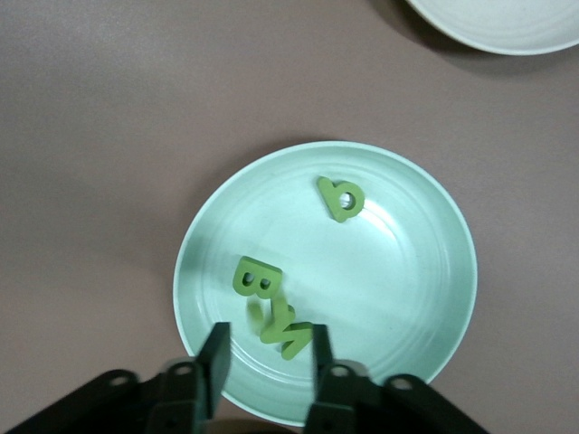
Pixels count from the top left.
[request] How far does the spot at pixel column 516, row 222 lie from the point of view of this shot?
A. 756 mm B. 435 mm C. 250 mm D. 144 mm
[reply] C
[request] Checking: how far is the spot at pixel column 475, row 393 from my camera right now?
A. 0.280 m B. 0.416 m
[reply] A
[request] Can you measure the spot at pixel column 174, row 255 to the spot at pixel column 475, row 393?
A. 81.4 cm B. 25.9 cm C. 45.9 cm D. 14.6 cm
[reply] B
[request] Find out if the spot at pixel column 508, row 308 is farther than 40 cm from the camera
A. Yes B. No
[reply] B
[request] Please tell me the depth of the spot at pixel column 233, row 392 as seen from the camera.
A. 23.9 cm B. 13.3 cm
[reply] A
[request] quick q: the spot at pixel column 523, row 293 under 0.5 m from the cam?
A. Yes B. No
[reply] A
